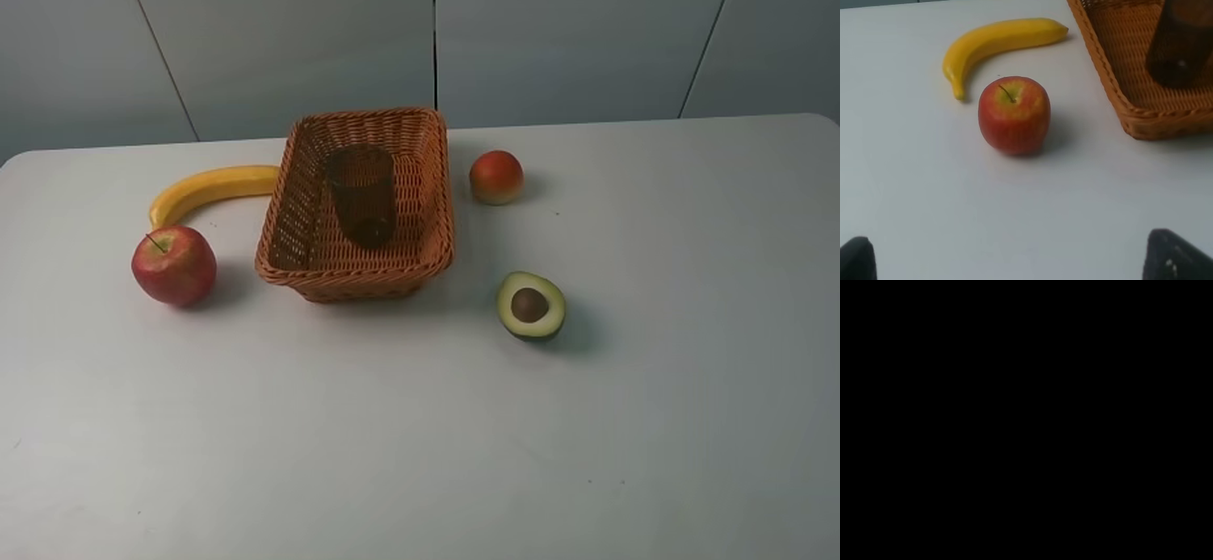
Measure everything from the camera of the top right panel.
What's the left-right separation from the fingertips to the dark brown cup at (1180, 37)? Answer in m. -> right 0.193
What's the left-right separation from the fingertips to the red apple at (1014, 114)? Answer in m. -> right 0.015
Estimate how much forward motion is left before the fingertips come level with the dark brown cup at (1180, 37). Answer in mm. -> 353
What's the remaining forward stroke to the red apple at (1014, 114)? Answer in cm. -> 29.2
